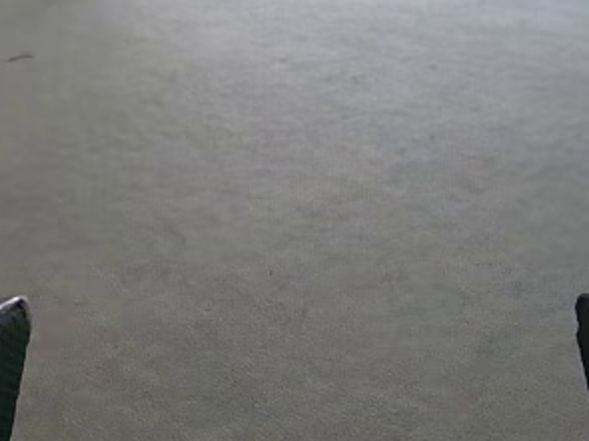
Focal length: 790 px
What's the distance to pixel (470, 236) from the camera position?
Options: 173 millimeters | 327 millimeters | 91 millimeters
173 millimeters
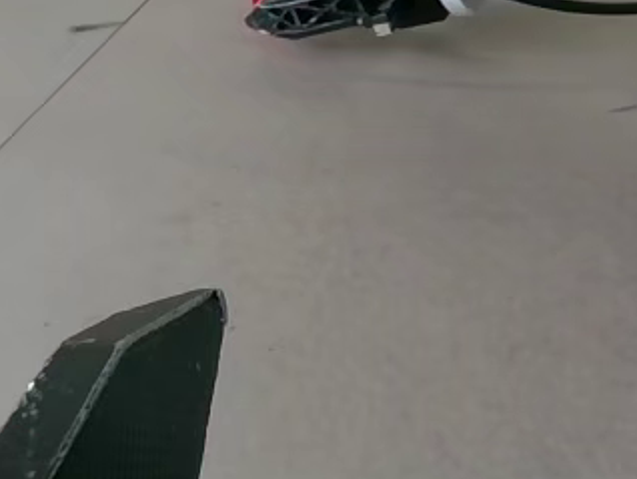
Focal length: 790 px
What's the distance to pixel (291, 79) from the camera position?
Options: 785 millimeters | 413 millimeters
413 millimeters
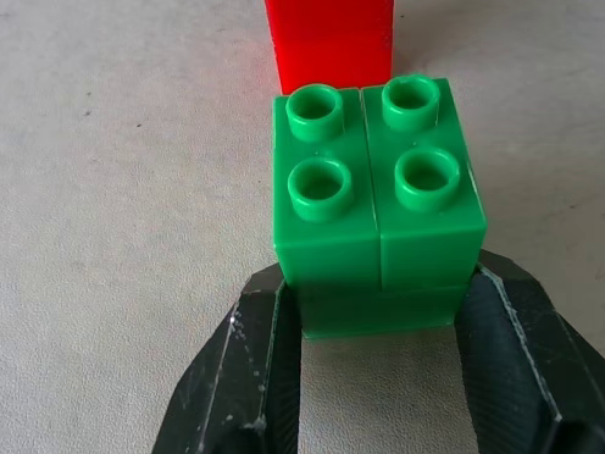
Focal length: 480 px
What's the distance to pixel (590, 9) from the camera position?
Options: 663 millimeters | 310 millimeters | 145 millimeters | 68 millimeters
145 millimeters
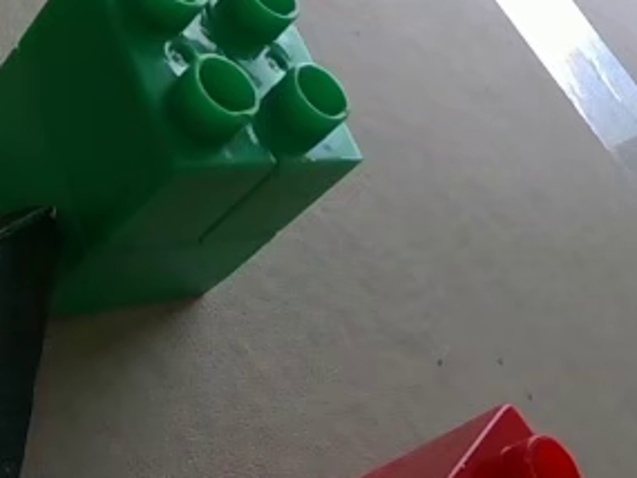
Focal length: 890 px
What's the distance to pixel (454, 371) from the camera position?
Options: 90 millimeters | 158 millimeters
158 millimeters
